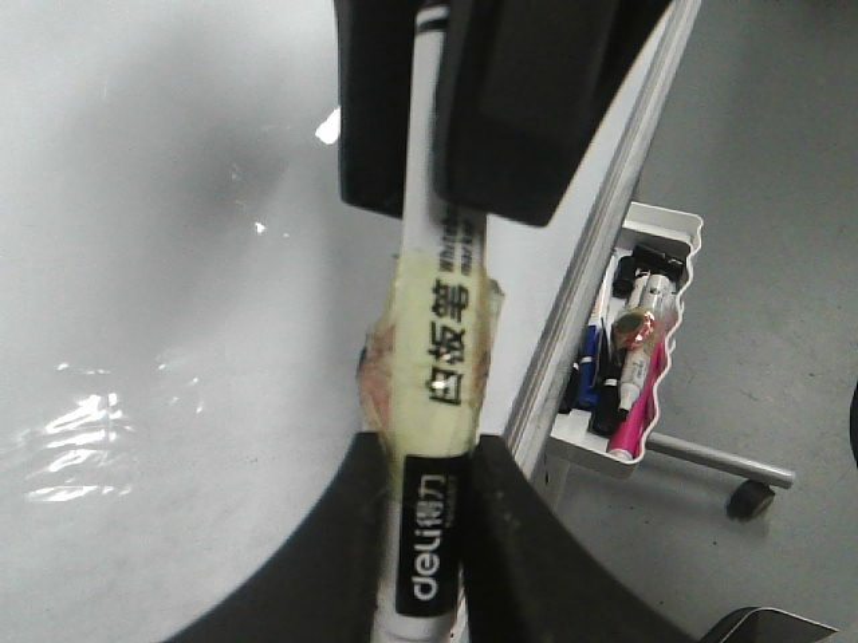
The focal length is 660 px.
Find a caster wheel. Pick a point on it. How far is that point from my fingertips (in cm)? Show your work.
Where the fingertips would meet: pixel (427, 482), depth ≈ 11.6 cm
Caster wheel: pixel (751, 500), depth ≈ 104.1 cm
Forward = object depth − fingertip depth = 104.1 − 11.6 = 92.5 cm
Right of the fingertips ≈ 50.2 cm
Down from the fingertips ≈ 28.8 cm
Straight-line distance = √(forward² + right² + down²) = √(92.5² + 50.2² + 28.8²) = 109.1 cm
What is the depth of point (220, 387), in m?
0.19
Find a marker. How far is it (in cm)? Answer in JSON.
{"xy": [436, 336], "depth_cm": 10.9}
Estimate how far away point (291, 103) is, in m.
0.23
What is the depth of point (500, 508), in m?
0.09
